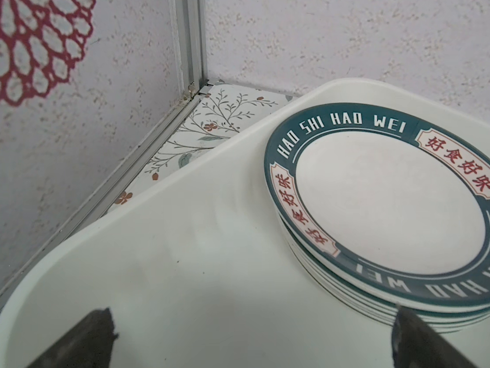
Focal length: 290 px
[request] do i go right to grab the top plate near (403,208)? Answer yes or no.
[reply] yes
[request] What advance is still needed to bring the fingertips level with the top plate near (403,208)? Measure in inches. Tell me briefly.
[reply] Around 5 inches to go.
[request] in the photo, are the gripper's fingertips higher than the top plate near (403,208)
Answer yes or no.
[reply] No.
